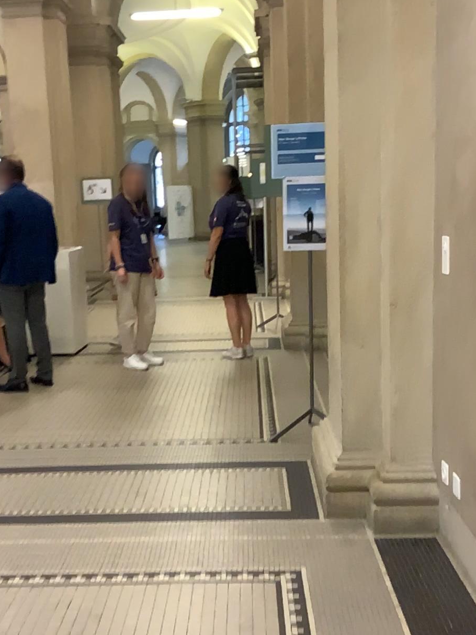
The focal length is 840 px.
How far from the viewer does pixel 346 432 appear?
3.82m

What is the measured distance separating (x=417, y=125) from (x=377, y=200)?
36 centimetres

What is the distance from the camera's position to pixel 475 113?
8.93 feet

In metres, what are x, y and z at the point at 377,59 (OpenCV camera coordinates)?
(0.55, -1.03, 3.38)

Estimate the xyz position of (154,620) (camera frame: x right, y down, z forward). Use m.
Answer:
(-0.29, 1.03, 2.84)

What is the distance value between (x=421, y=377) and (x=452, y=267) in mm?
604

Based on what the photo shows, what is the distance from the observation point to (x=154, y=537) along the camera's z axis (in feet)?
11.6

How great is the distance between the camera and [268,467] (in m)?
4.24

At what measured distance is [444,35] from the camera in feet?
10.0

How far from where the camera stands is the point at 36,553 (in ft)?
11.1

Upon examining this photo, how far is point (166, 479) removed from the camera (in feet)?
13.7

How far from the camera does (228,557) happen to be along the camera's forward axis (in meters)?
3.33

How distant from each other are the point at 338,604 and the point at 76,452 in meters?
2.14

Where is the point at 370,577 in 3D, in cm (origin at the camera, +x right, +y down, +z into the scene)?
(49, 96, 312)

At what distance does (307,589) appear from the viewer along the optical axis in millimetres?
3035
